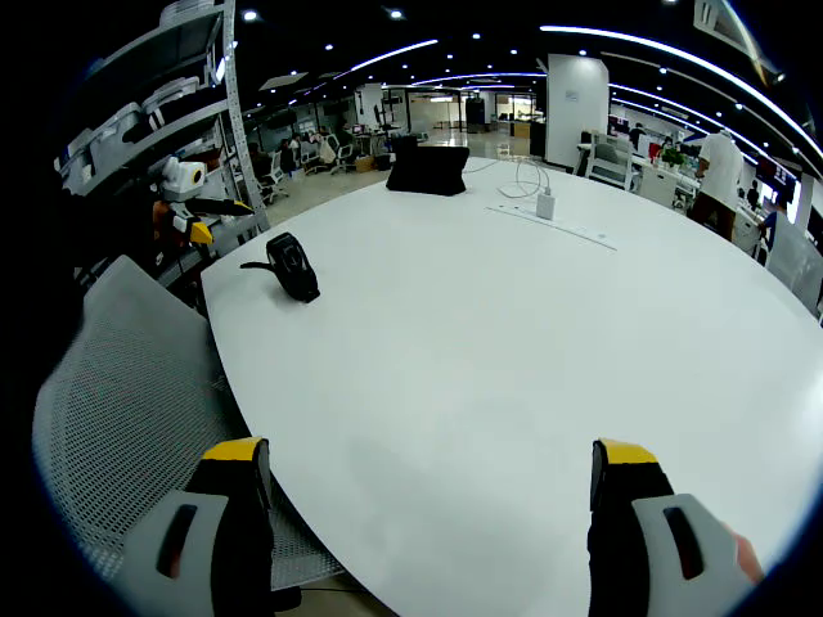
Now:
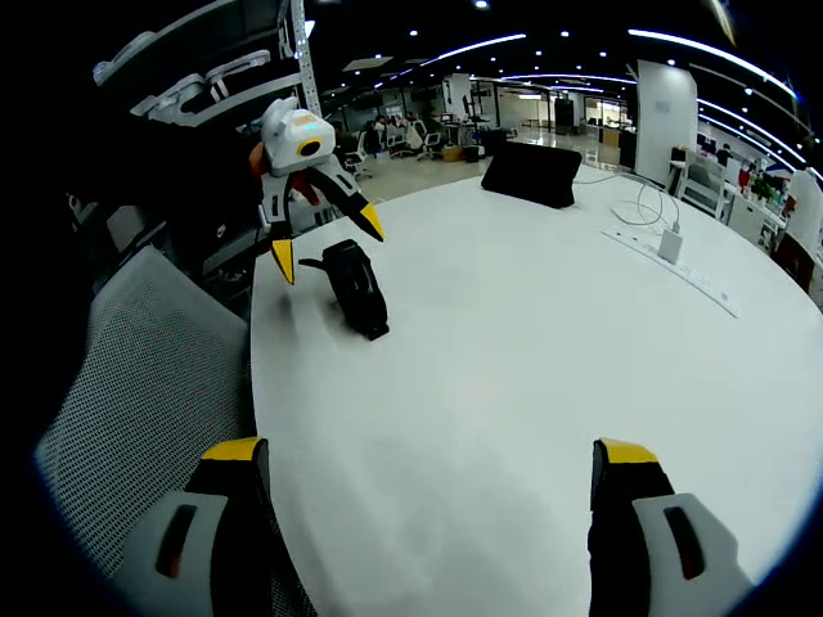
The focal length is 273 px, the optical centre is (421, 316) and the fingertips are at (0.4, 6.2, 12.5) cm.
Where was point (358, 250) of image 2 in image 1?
[292, 238]
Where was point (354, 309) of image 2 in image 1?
[292, 283]
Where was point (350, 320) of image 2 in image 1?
[289, 291]
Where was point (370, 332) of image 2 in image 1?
[306, 297]
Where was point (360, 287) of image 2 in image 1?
[296, 262]
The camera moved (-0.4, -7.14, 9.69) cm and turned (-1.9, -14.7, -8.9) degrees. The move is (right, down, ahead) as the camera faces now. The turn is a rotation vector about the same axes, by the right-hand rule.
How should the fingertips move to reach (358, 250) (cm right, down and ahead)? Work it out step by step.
Same point in image 1: (292, 238)
Lens distortion: too large to triangulate
Depth ≈ 27.2 cm
Right of the camera ≈ -6.6 cm
Down from the camera ≈ -6.9 cm
From the fingertips = (right, down, depth) - fingertips = (-6.6, -6.9, 27.2) - (0.4, 6.2, 12.5) = (-7.0, -13.1, 14.7) cm
Would the fingertips close on that exact spot? no
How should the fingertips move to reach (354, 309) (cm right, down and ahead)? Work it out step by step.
Same point in image 1: (292, 283)
Lens distortion: too large to triangulate
Depth ≈ 27.4 cm
Right of the camera ≈ -6.9 cm
Down from the camera ≈ -0.8 cm
From the fingertips = (right, down, depth) - fingertips = (-6.9, -0.8, 27.4) - (0.4, 6.2, 12.5) = (-7.3, -7.0, 14.9) cm
Would the fingertips close on that exact spot? no
